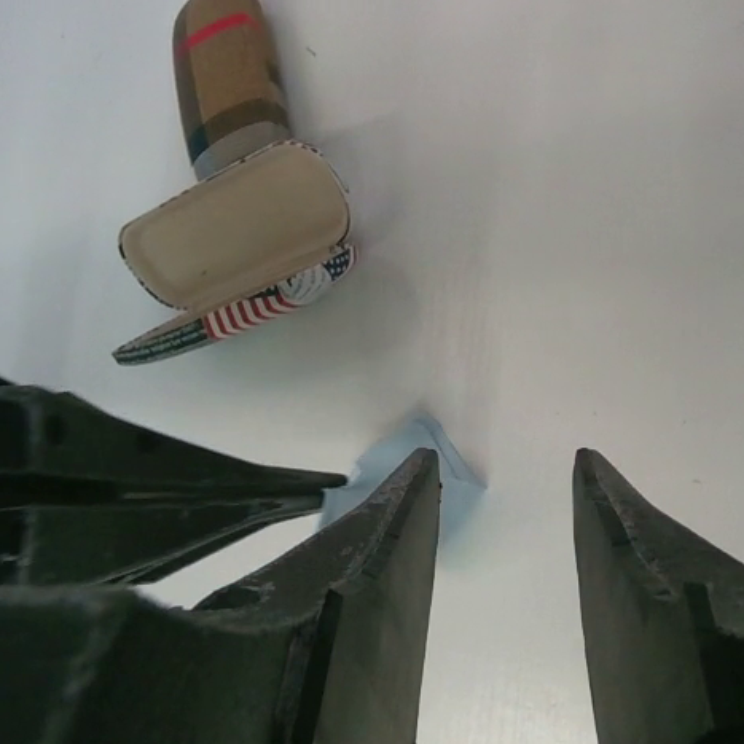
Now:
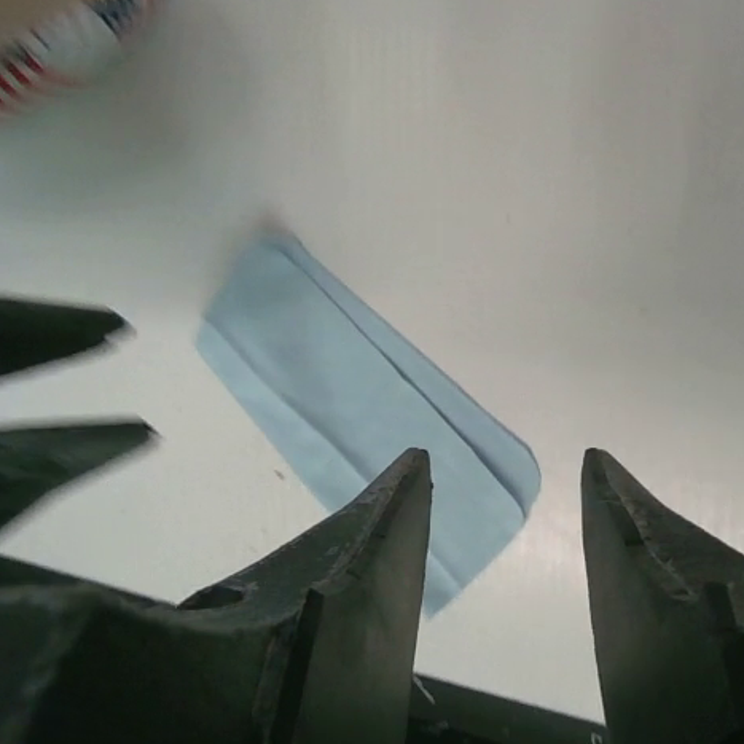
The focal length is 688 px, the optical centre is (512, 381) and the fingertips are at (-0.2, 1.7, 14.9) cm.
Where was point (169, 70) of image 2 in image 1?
[356, 305]
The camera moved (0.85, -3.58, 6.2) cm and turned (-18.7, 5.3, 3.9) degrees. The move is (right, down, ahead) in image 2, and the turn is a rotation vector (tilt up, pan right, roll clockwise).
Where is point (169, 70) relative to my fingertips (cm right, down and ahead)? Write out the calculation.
In image 1: (356, 305)
Lens distortion: small
Without the rotation = (356, 305) rotated by (18.7, -5.3, -3.9) degrees = (255, 69)
Disparity in x = 255 - 169 = 86 px
Pixels from centre = 255 - 512 = -257 px
Depth = (focal length * move right - pixels from centre * move ahead) / disparity = (688 * 0.85 - (-257) * 6.2) / 86 = (584.8 - (-1593.4)) / 86 = 2178.2 / 86 = 25.3 cm
Right of the camera: about -12.8 cm
Down from the camera: about -11.6 cm
Offset = (right, down, depth) - fingertips = (-12.8, -11.6, 25.3) - (-0.2, 1.7, 14.9) = (-12.6, -13.3, 10.4) cm
Between the fingers? no
